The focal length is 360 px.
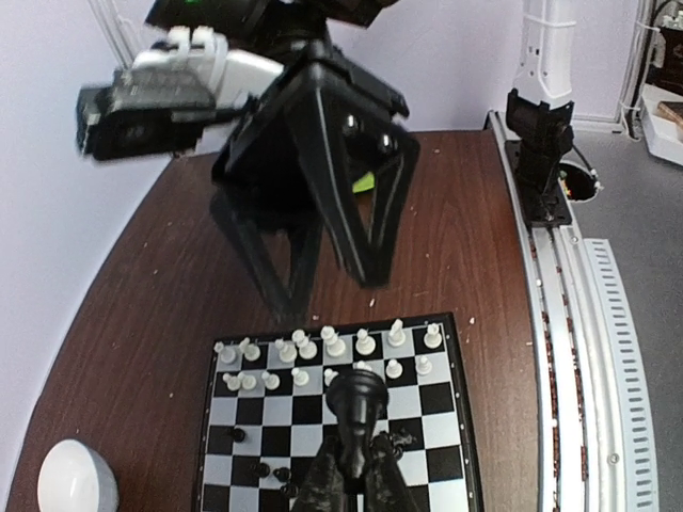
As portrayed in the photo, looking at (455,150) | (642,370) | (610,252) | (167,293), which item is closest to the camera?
(642,370)

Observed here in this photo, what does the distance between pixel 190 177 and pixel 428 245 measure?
20.22 inches

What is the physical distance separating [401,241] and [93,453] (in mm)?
462

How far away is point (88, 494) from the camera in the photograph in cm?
29.4

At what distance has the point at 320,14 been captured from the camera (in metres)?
0.193

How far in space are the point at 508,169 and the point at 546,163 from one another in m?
0.091

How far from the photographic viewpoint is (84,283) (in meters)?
0.554

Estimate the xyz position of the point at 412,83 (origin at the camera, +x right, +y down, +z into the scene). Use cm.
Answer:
(11.2, -33.6, 59.9)

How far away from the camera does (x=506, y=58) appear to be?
0.524 meters

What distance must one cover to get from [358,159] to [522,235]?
0.354 m

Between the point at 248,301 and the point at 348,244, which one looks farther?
the point at 248,301

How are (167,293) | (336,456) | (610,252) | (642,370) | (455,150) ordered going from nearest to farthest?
(336,456)
(642,370)
(610,252)
(167,293)
(455,150)

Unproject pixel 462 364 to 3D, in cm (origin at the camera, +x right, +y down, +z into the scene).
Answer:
(11.0, 9.7, 33.7)

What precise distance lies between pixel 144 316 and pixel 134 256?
151 mm

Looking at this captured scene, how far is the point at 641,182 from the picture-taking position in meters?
0.448

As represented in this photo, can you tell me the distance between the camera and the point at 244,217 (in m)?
0.176

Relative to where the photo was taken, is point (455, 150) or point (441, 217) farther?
point (455, 150)

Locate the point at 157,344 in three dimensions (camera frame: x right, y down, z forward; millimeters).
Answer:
(-266, 106, 438)

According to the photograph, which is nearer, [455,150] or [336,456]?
[336,456]

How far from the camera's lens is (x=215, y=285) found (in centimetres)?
48.2

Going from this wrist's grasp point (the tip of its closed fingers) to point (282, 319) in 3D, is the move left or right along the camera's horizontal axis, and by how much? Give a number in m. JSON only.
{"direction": "left", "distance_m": 0.034}

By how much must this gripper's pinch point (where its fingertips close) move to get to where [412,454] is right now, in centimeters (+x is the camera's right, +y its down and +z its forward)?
(5.4, 11.6, 19.7)

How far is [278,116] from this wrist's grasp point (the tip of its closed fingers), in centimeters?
13.1

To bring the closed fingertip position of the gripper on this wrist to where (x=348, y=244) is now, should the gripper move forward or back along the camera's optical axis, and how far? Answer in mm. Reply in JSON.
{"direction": "forward", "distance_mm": 36}

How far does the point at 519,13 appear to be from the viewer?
0.454 m

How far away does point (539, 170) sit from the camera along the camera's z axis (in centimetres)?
44.4

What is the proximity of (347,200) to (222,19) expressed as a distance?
5.34 inches
